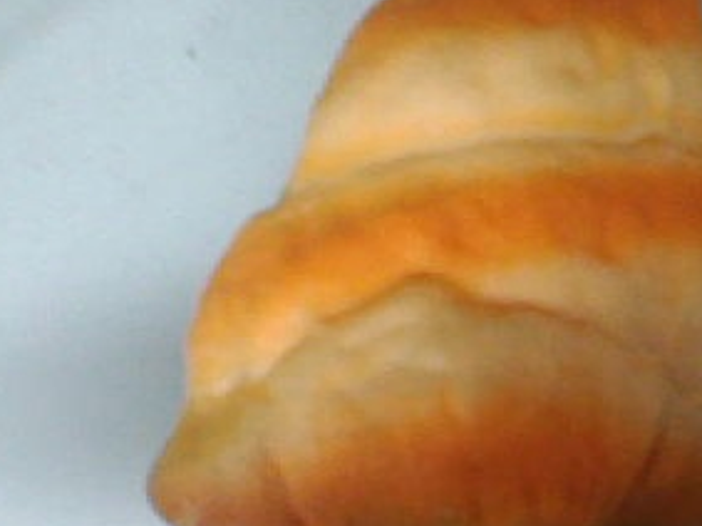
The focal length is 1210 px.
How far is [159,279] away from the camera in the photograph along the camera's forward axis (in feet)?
0.582

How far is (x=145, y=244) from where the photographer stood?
177 mm

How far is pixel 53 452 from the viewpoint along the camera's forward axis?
0.177 meters

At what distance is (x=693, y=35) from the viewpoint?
125mm

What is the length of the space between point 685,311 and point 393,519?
0.034 meters

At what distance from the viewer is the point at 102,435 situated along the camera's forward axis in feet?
0.583

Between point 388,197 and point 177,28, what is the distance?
7.0cm

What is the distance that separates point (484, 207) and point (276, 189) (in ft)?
0.227

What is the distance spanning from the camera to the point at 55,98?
0.175 m

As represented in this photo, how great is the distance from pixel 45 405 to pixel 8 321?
13mm

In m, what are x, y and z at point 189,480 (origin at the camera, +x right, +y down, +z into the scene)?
(-0.015, 0.020, 0.114)

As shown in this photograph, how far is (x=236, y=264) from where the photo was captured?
0.122 meters

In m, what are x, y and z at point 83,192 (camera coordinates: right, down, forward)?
(-0.037, -0.010, 0.176)

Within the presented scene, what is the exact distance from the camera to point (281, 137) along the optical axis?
17.7 centimetres

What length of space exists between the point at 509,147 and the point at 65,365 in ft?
0.282

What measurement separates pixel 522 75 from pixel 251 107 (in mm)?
66

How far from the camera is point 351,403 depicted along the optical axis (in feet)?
0.350

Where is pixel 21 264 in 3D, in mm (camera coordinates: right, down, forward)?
(-45, 0, 176)
